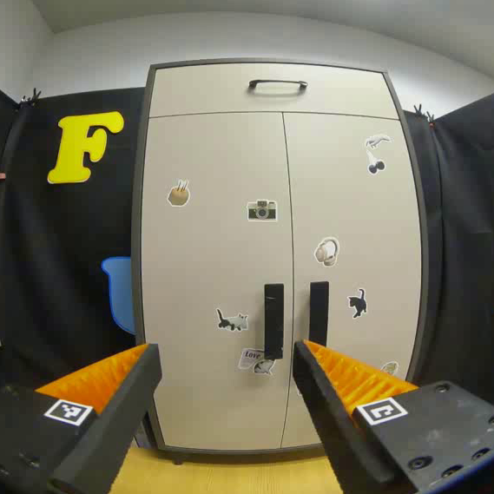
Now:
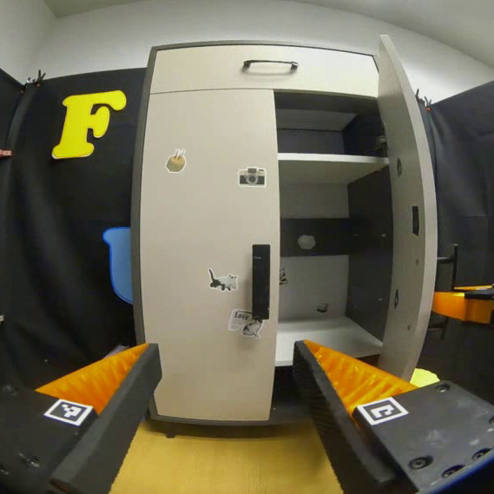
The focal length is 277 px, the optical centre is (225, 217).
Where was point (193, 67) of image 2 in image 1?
[194, 87]
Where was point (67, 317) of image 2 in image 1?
[66, 345]
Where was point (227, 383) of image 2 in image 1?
[237, 419]
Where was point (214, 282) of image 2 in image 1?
[222, 322]
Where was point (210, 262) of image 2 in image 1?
[217, 299]
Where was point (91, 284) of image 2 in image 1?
[91, 313]
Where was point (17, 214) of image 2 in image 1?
[13, 239]
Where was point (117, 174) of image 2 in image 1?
[115, 201]
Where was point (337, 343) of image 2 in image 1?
hidden
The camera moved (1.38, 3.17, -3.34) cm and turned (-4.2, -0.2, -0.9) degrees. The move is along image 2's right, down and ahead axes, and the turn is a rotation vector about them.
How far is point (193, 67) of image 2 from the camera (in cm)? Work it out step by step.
Match in image 1: (194, 87)
Lens distortion: too large to triangulate
Estimated depth ≈ 50.3 cm
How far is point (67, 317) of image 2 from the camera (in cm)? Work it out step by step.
Match in image 1: (66, 345)
Lens distortion: too large to triangulate
Estimated depth ≈ 81.5 cm
